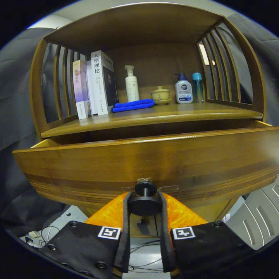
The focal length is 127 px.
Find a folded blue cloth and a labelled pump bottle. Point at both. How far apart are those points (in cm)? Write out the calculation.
Folded blue cloth: pixel (133, 105), depth ≈ 37.7 cm
Labelled pump bottle: pixel (183, 90), depth ≈ 41.3 cm
Difference across the image ≈ 19.9 cm
Depth difference = 41.3 − 37.7 = 3.6 cm
Total distance = √(difference across the image² + depth difference²) = √(19.9² + 3.6²) = 20.2 cm
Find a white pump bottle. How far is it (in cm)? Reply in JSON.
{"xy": [131, 83], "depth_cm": 39.9}
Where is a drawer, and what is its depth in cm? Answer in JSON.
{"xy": [152, 162], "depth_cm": 13.6}
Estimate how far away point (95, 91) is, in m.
0.34
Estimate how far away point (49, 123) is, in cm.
26.6
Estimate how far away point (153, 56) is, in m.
0.43
